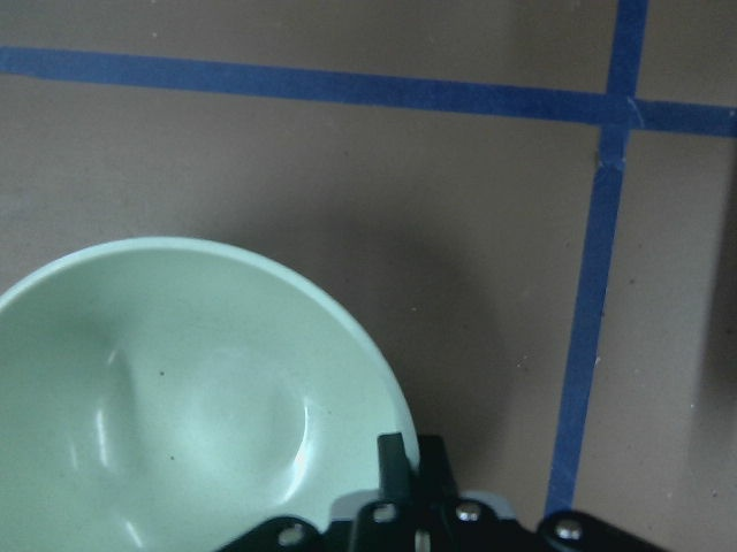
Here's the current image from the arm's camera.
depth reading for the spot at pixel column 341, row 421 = 17.7 centimeters
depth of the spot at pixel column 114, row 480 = 17.4 centimeters
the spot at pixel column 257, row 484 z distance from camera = 18.7 centimeters
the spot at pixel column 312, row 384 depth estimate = 17.7 centimeters
